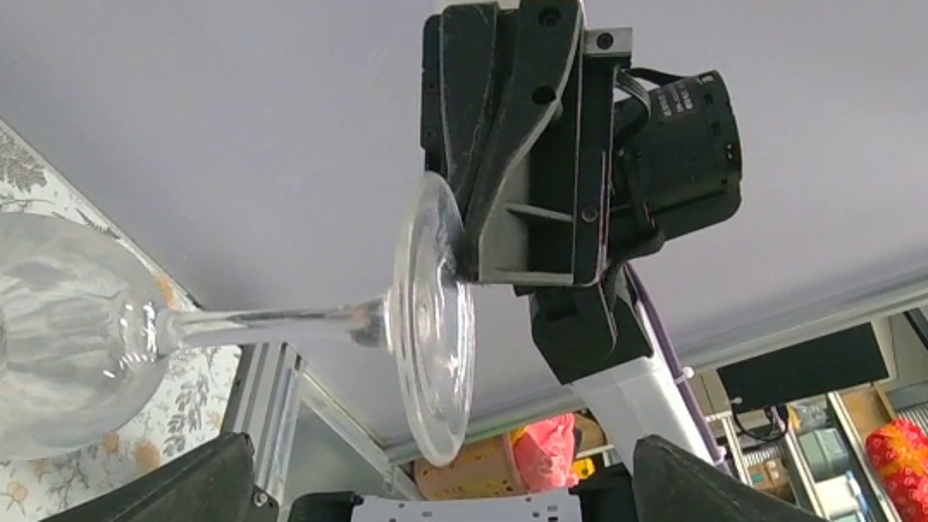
In the photo, the stem at pixel (360, 323) is found to the left of the gripper.
To be level with the stem at pixel (360, 323), the gripper must still advance 2.7cm.
